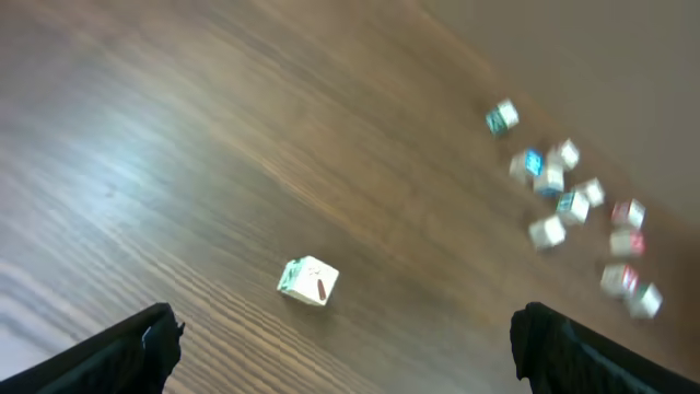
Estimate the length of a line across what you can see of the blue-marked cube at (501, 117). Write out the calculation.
Real span ≈ 4.4 cm
Opposite edges: (488, 125), (515, 110)
Span in pixels = √((515 - 488)² + (125 - 110)²) = 31 px
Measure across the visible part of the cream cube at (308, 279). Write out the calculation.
Real span ≈ 3.4 cm
Opposite edges: (299, 299), (317, 260)
Span in pixels = √((317 - 299)² + (299 - 260)²) = 43 px
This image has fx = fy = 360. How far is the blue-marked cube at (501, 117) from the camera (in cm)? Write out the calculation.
Distance from the camera = focal length · real span / span in pixels = 360 · 4.4 / 31 = 51.1 cm
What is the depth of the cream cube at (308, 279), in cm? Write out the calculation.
Distance from the camera = focal length · real span / span in pixels = 360 · 3.4 / 43 = 28.5 cm
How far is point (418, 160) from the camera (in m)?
0.47
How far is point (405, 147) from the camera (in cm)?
47.0
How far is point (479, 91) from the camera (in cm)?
55.4
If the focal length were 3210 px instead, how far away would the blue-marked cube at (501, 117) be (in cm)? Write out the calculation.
Distance from the camera = focal length · real span / span in pixels = 3210 · 4.4 / 31 = 455.6 cm
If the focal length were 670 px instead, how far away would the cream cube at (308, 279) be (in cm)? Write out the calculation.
Distance from the camera = focal length · real span / span in pixels = 670 · 3.4 / 43 = 53.0 cm
